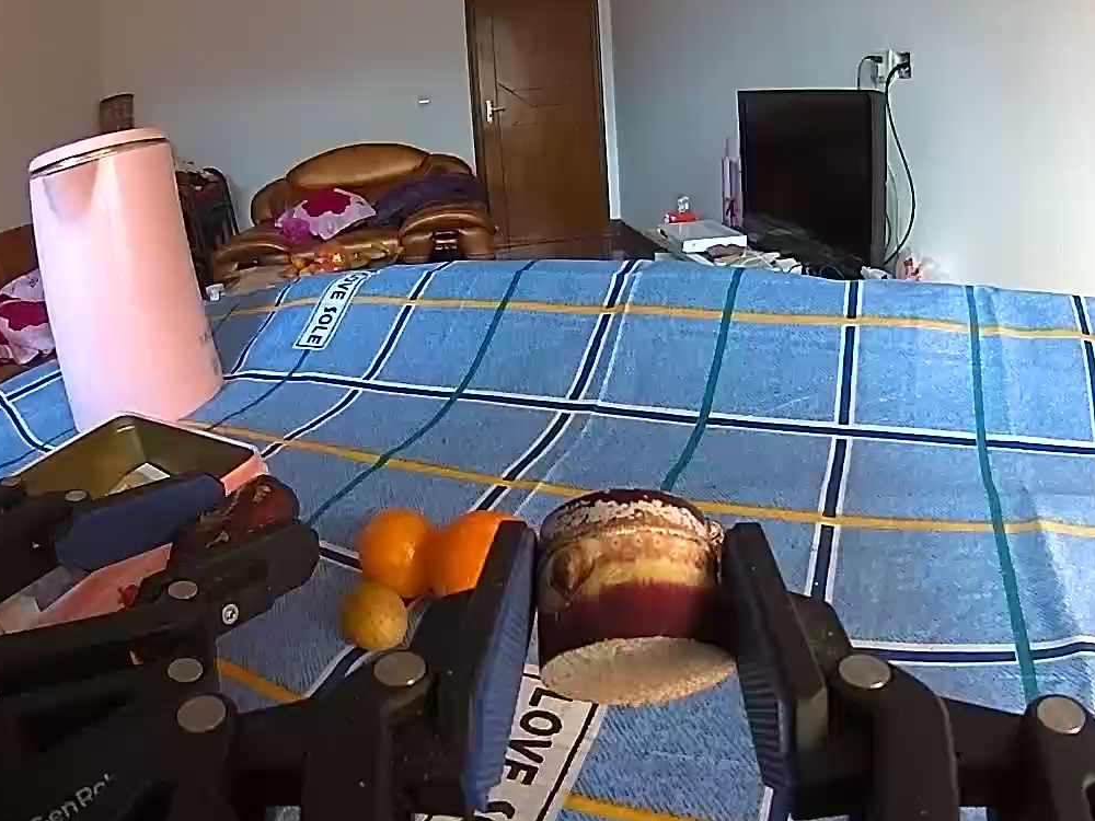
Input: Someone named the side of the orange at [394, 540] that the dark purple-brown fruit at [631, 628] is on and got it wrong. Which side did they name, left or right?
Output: left
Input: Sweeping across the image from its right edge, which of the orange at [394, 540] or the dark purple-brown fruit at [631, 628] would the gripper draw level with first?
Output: the dark purple-brown fruit
